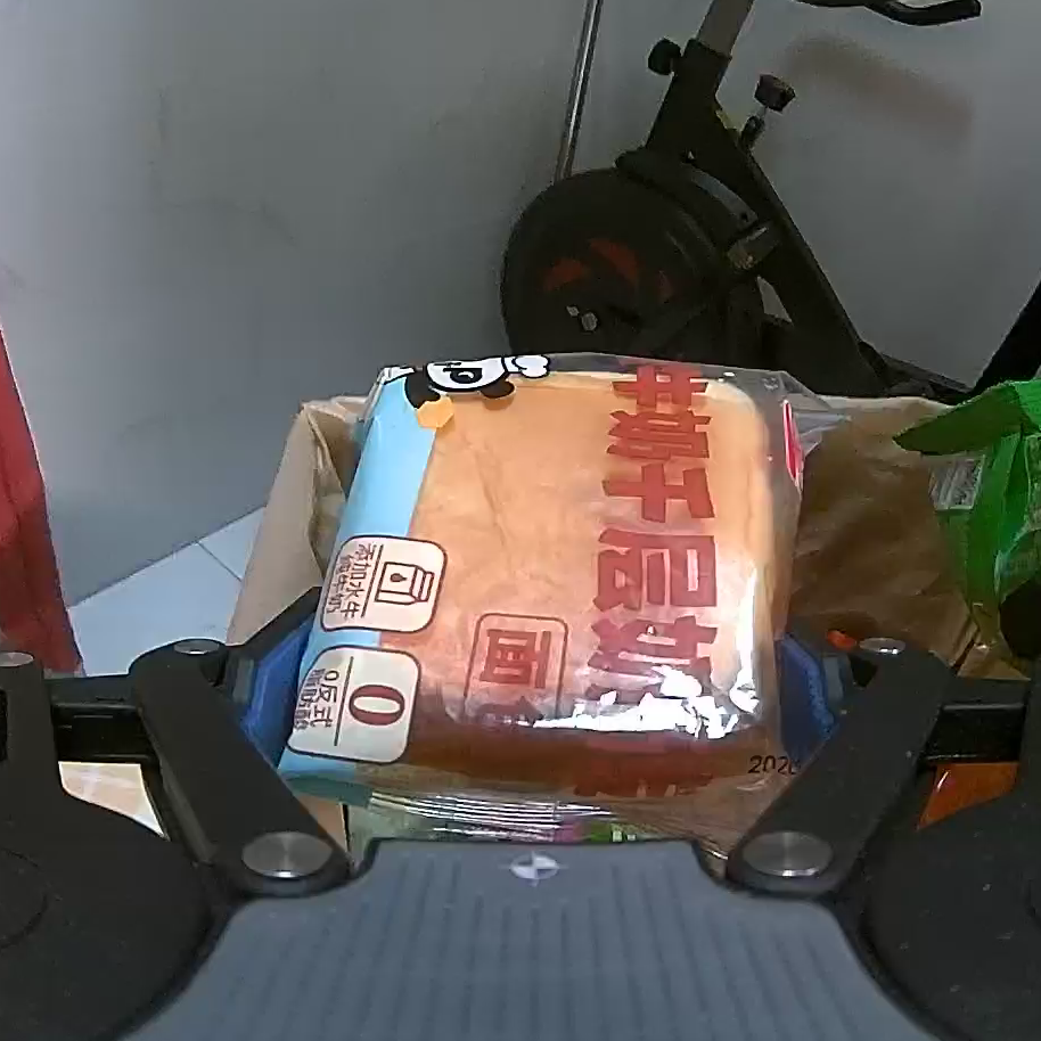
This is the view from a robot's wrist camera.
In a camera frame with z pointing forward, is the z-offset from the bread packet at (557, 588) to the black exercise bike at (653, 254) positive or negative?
positive
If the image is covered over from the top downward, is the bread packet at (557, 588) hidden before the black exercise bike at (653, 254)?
no
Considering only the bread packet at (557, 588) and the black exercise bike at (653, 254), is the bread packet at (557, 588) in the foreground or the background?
the foreground
